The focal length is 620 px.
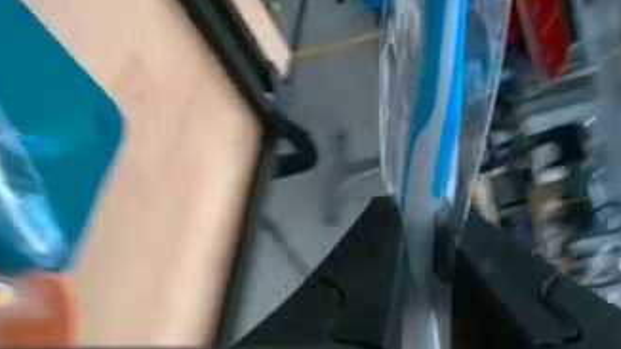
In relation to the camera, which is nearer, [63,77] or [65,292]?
[65,292]

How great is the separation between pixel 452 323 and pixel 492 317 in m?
0.02

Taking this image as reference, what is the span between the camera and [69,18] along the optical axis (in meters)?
0.49

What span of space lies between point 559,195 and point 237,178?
4411 millimetres

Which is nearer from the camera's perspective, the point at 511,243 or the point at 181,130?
the point at 511,243

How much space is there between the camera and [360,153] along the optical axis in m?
3.80

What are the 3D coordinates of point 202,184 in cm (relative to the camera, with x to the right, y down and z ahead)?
(-10.4, 0.8, 61.6)

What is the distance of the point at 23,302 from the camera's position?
1.044 feet

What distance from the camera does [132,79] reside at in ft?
1.80

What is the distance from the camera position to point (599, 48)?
4500mm

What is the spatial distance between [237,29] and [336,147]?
276.7 centimetres

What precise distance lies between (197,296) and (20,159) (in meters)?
0.26

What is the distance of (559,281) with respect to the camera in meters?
0.07

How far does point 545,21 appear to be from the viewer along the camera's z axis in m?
4.33

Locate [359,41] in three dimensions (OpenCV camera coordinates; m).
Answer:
(0.347, -0.940, 4.243)

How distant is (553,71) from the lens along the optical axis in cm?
457.9

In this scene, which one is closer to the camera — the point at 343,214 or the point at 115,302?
the point at 115,302

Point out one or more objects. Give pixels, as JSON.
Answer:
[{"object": "wrapped toothbrush", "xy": [421, 180]}]
